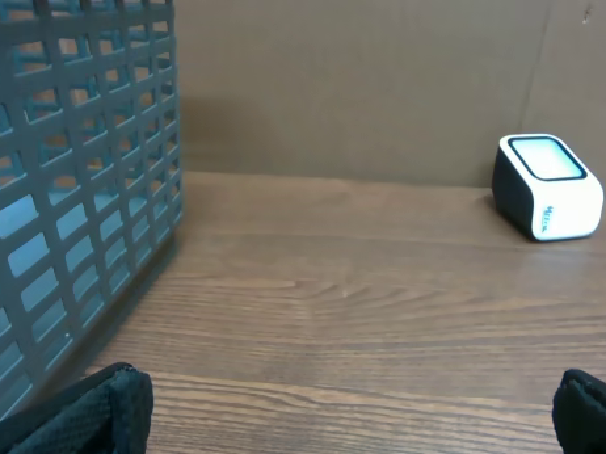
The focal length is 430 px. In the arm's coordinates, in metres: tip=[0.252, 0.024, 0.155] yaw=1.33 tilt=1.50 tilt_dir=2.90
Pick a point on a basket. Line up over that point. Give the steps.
Basket: at (54, 169)
Spot straight below the gripper: below the picture
Offset right in the picture ~ -0.161 m
Offset up in the picture ~ 0.152 m
Picture right, in the arm's axes = (cos(yaw), sin(yaw)) = (cos(1.33), sin(1.33)) = (0.238, 0.971)
Picture up, in the arm's axes = (-sin(yaw), cos(yaw)) = (-0.971, 0.238)
Move = offset right * picture right + offset up * picture up = -0.161 * (0.238, 0.971) + 0.152 * (-0.971, 0.238) = (-0.186, -0.120) m
New position = tip + move = (0.252, 0.024) + (-0.186, -0.120) = (0.066, -0.096) m
Distance to move = sqrt((-0.186)**2 + (-0.120)**2) = 0.221 m
Lined up before moving (within 0.02 m)? 0.221 >= 0.02, so no
